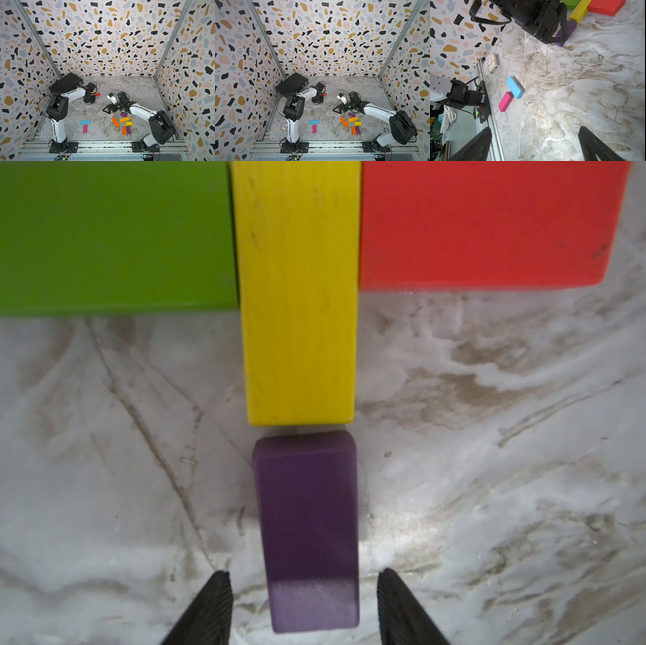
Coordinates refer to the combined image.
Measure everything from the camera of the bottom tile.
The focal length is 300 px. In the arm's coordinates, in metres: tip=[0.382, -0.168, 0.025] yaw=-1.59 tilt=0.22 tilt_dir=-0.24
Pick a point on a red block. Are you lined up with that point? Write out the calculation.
Red block: pixel (482, 215)
Where the gripper would land: (305, 584)
Gap right in the image ≈ 0.040 m
Gap up in the image ≈ 0.098 m
Image right, in the arm's axes = (cos(yaw), sin(yaw)) = (cos(-1.59), sin(-1.59)) = (-0.019, -1.000)
Image up, in the arm's axes = (-sin(yaw), cos(yaw)) = (1.000, -0.019)
Move = gap right * image right + gap up * image up = 0.040 * (-0.019, -1.000) + 0.098 * (1.000, -0.019) = (0.097, -0.042) m
Target = tip + move = (0.382, -0.168) + (0.097, -0.042) = (0.479, -0.210) m
Distance to move = sqrt(0.097^2 + (-0.042)^2) = 0.106 m
Lined up (within 0.02 m)? 0.106 >= 0.02, so no
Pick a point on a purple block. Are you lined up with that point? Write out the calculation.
Purple block: pixel (307, 530)
Where the gripper would land: (305, 584)
Gap right in the image ≈ 0.001 m
Gap up in the image ≈ 0.020 m
Image right, in the arm's axes = (cos(yaw), sin(yaw)) = (cos(-1.59), sin(-1.59)) = (-0.019, -1.000)
Image up, in the arm's axes = (-sin(yaw), cos(yaw)) = (1.000, -0.019)
Move = gap right * image right + gap up * image up = 0.001 * (-0.019, -1.000) + 0.020 * (1.000, -0.019) = (0.020, -0.001) m
Target = tip + move = (0.382, -0.168) + (0.020, -0.001) = (0.402, -0.169) m
Distance to move = sqrt(0.020^2 + (-0.001)^2) = 0.02002 m
Lined up (within 0.02 m)? 0.02002 >= 0.02, so no
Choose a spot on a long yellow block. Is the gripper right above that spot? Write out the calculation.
Long yellow block: pixel (298, 279)
Where the gripper would land: (305, 584)
Gap right in the image ≈ -0.002 m
Gap up in the image ≈ 0.085 m
Image right, in the arm's axes = (cos(yaw), sin(yaw)) = (cos(-1.59), sin(-1.59)) = (-0.019, -1.000)
Image up, in the arm's axes = (-sin(yaw), cos(yaw)) = (1.000, -0.019)
Move = gap right * image right + gap up * image up = -0.002 * (-0.019, -1.000) + 0.085 * (1.000, -0.019) = (0.085, 0.000) m
Target = tip + move = (0.382, -0.168) + (0.085, 0.000) = (0.467, -0.168) m
Distance to move = sqrt(0.085^2 + 0.000^2) = 0.085 m
Lined up (within 0.02 m)? 0.085 >= 0.02, so no
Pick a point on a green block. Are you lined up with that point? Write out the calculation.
Green block: pixel (94, 235)
Where the gripper would land: (305, 584)
Gap right in the image ≈ -0.048 m
Gap up in the image ≈ 0.093 m
Image right, in the arm's axes = (cos(yaw), sin(yaw)) = (cos(-1.59), sin(-1.59)) = (-0.019, -1.000)
Image up, in the arm's axes = (-sin(yaw), cos(yaw)) = (1.000, -0.019)
Move = gap right * image right + gap up * image up = -0.048 * (-0.019, -1.000) + 0.093 * (1.000, -0.019) = (0.094, 0.046) m
Target = tip + move = (0.382, -0.168) + (0.094, 0.046) = (0.476, -0.122) m
Distance to move = sqrt(0.094^2 + 0.046^2) = 0.105 m
Lined up (within 0.02 m)? 0.105 >= 0.02, so no
